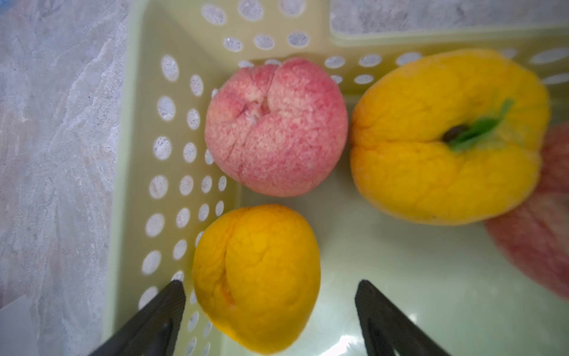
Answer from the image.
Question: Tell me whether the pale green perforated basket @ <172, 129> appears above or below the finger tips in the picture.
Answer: above

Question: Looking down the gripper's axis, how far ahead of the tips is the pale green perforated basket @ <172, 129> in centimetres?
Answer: 2.4 cm

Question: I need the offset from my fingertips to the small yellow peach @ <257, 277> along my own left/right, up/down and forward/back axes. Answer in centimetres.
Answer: 0.7 cm to the left; 1.6 cm up; 0.5 cm back

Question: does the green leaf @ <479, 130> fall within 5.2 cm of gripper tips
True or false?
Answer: false

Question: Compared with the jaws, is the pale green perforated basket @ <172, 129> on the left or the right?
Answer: left

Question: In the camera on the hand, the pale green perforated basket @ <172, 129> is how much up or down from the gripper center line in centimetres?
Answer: 6.6 cm up

